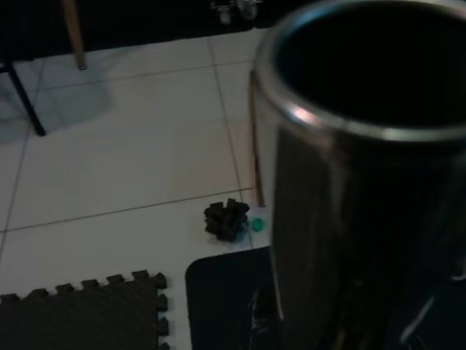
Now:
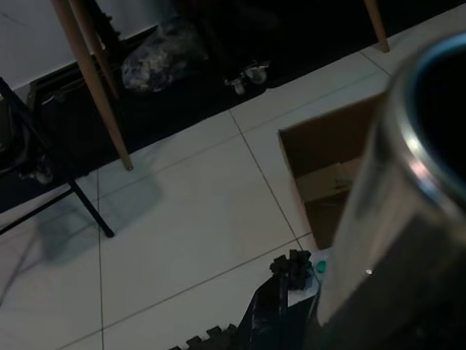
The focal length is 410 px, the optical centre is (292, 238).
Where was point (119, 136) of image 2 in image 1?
[76, 27]
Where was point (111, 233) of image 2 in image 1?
[43, 132]
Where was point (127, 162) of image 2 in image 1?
[80, 60]
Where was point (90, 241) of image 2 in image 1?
[16, 134]
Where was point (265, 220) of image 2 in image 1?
[213, 163]
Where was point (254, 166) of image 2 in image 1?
[217, 104]
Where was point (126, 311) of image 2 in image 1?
[37, 219]
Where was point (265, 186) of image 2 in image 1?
[223, 127]
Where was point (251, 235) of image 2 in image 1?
[194, 175]
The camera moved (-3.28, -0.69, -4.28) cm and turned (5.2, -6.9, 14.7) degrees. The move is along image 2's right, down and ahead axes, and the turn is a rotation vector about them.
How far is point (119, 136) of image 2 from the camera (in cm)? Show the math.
In image 1: (76, 27)
Lens distortion: small
Corrected for the turn = (76, 27) rotated by (-5.2, 6.9, -14.7) degrees = (104, 131)
Disparity in x = 104 - 119 = -15 px
Pixels from centre = 104 - 292 = -188 px
Depth = (focal length × move right - pixels from centre × move ahead) / disparity = (410 × (-3.28) - (-188) × (-4.28)) / (-15) = (-1344.8 - 804.64) / (-15) = -2149.44 / (-15) = 143.3 cm
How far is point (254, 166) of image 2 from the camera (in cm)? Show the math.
In image 1: (217, 104)
Lens distortion: small
Corrected for the turn = (217, 104) rotated by (-5.2, 6.9, -14.7) degrees = (242, 162)
Disparity in x = 242 - 254 = -12 px
Pixels from centre = 242 - 292 = -50 px
Depth = (focal length × move right - pixels from centre × move ahead) / disparity = (410 × (-3.28) - (-50) × (-4.28)) / (-12) = (-1344.8 - 214) / (-12) = -1558.8 / (-12) = 129.9 cm
